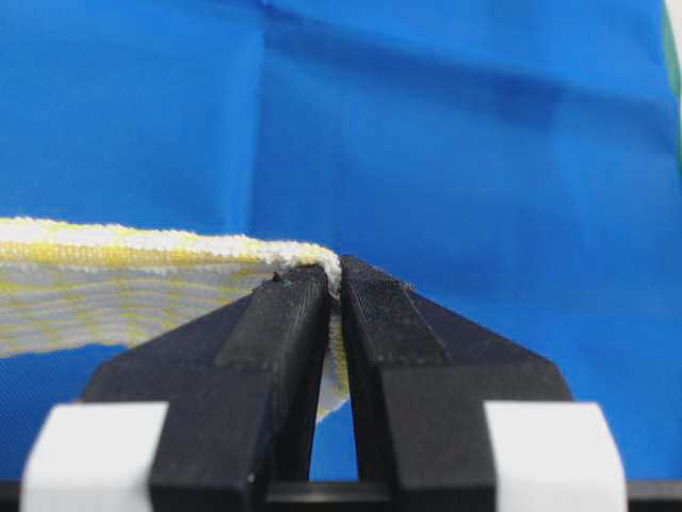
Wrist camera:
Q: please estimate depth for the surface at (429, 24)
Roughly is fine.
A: 15 in
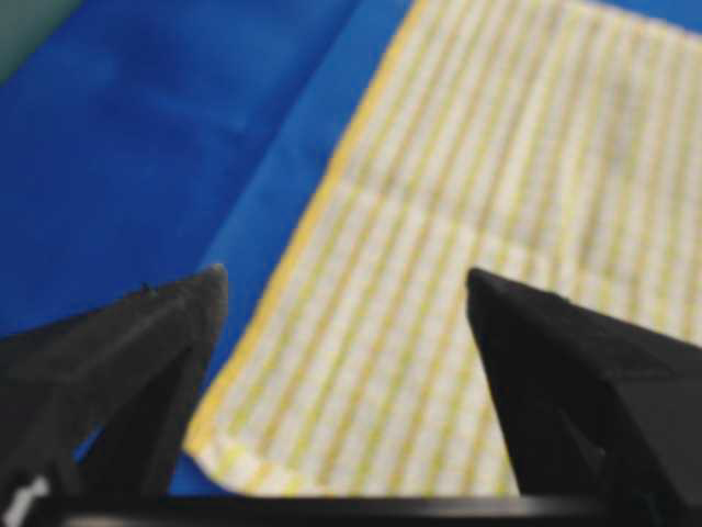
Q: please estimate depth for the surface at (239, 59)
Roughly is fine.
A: 15 in
